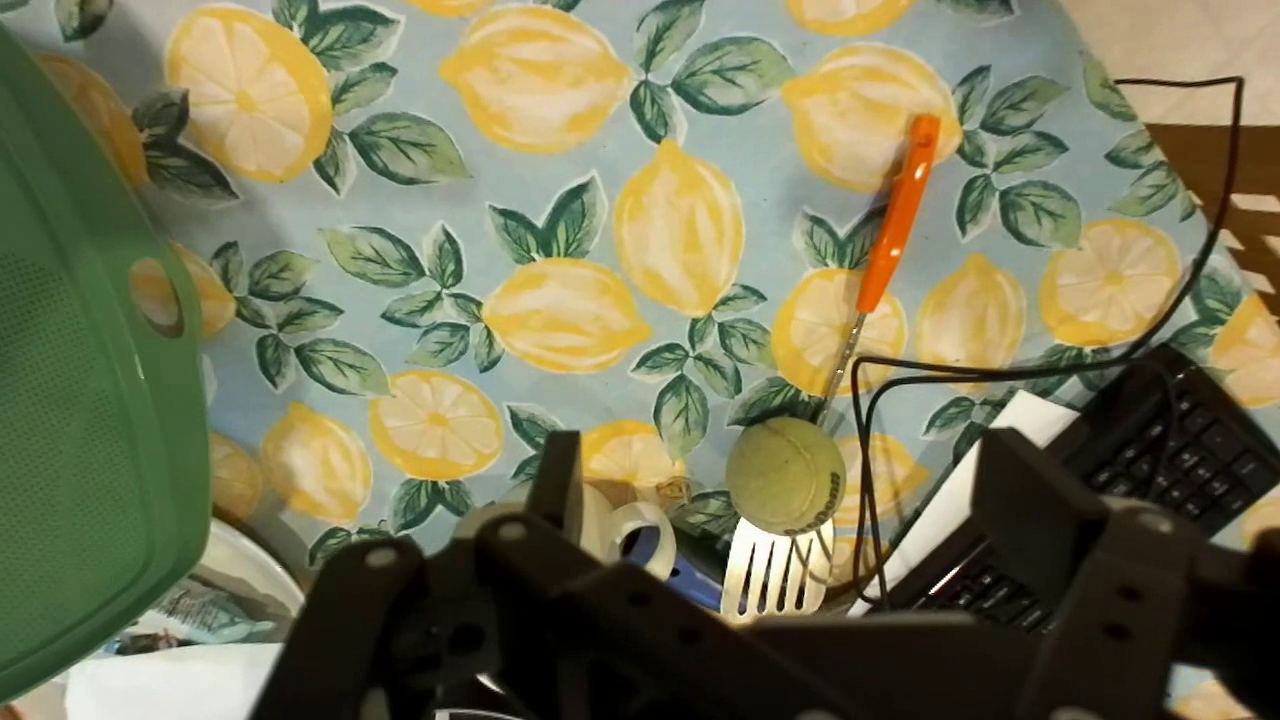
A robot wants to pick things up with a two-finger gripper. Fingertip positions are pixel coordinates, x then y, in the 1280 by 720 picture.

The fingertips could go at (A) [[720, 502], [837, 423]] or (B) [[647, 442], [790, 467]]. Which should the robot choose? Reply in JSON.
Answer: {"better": "A", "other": "finger_hits_object"}

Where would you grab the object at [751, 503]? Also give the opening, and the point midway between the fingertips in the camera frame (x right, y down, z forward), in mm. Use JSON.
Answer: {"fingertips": [[709, 492], [855, 443]], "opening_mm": 85, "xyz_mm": [77, 58, 411]}

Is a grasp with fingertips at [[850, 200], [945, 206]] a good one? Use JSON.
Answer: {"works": true}

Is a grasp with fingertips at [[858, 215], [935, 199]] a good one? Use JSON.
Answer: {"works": true}

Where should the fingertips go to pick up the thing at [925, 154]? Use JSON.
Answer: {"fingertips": [[859, 213], [925, 227]]}

